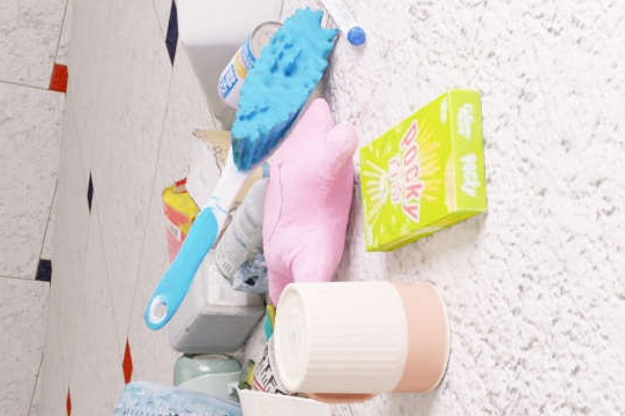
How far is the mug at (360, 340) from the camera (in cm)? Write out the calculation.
Endpoints: (271, 344), (450, 340)
Physical span ≈ 13.2 cm
Span in pixels = √((450 − 271)² + (344 − 340)²) = 179 px
Focal length ≈ 1060 px
Depth = focal length × physical span ÷ span in pixels = 1060 × 13.2 ÷ 179 = 78.2 cm
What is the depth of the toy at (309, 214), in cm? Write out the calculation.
Endpoints: (320, 97), (299, 283)
Physical span ≈ 16.5 cm
Span in pixels = √((320 − 299)² + (283 − 97)²) = 187 px
Depth = focal length × physical span ÷ span in pixels = 1060 × 16.5 ÷ 187 = 93.5 cm
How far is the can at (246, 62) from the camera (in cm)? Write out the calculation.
Endpoints: (272, 21), (226, 105)
Physical span ≈ 10.1 cm
Span in pixels = √((272 − 226)² + (105 − 21)²) = 96 px
Depth = focal length × physical span ÷ span in pixels = 1060 × 10.1 ÷ 96 = 111.5 cm
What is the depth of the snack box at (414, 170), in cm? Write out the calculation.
Endpoints: (477, 91), (368, 251)
Physical span ≈ 14.1 cm
Span in pixels = √((477 − 368)² + (251 − 91)²) = 194 px
Depth = focal length × physical span ÷ span in pixels = 1060 × 14.1 ÷ 194 = 77.0 cm
